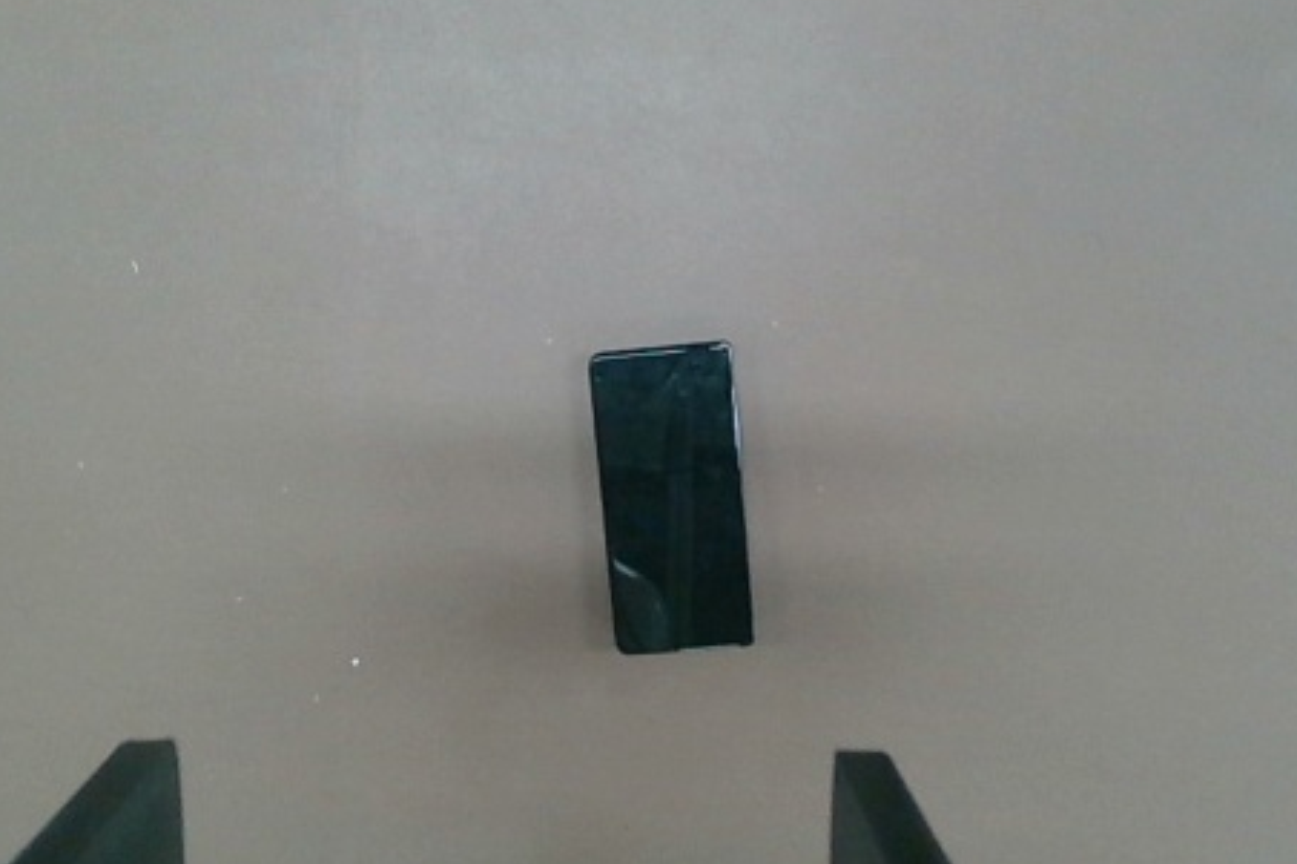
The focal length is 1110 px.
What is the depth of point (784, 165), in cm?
54.6
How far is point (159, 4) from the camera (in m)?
0.54
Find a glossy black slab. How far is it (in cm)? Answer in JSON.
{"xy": [670, 426], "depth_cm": 55.5}
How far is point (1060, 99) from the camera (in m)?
0.54
